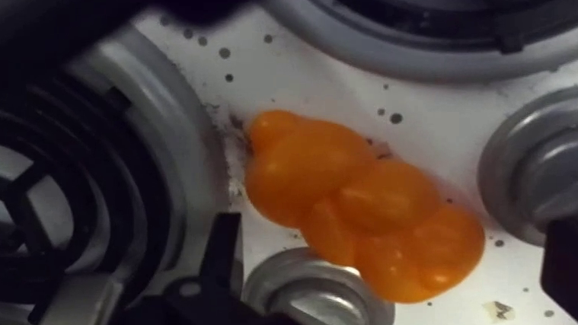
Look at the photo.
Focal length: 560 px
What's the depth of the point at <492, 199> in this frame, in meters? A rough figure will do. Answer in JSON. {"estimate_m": 0.17}
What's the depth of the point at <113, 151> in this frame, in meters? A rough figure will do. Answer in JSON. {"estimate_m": 0.16}
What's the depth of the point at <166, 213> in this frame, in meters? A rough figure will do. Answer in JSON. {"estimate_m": 0.17}
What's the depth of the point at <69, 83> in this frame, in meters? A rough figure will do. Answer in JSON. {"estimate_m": 0.15}
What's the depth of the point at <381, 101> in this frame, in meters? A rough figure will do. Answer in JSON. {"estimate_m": 0.16}
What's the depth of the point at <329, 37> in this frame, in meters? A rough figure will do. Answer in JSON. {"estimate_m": 0.14}
